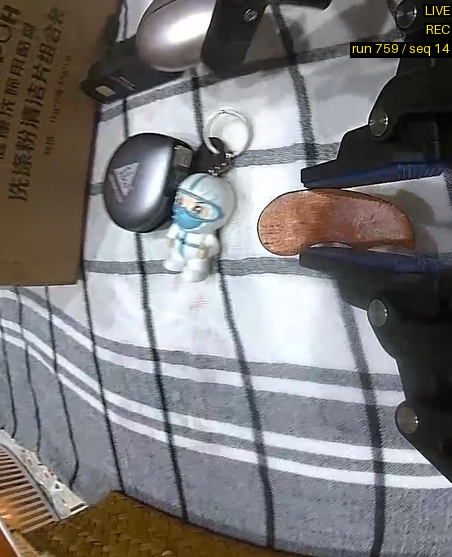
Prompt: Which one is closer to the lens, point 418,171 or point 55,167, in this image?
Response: Point 418,171

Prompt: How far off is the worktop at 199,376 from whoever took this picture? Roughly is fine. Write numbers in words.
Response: Seven inches

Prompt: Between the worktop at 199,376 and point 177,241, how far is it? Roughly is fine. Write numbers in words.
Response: Three inches

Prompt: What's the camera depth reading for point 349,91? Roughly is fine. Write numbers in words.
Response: Five inches

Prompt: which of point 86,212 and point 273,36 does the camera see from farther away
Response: Point 86,212

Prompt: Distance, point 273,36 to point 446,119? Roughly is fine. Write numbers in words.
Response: Five inches

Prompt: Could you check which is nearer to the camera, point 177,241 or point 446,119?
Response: Point 446,119

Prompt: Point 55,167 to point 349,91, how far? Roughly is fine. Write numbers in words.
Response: Seven inches

